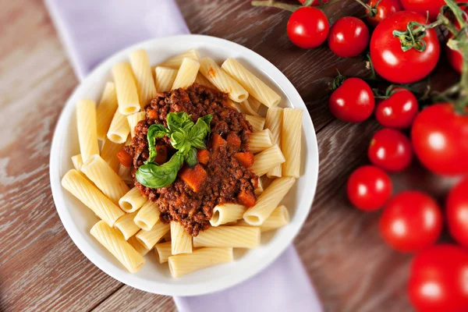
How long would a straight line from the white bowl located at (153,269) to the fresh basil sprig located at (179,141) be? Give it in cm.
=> roughly 12.4 cm
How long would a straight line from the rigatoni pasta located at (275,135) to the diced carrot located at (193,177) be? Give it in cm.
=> roughly 8.9 cm
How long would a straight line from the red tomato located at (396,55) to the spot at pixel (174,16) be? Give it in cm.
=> roughly 22.9 cm
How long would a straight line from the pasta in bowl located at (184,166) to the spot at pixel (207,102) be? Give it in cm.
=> roughly 6.7 cm
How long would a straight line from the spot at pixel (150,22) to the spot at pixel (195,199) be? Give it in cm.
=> roughly 21.0 cm
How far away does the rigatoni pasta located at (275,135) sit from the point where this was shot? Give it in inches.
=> roughly 22.4 in
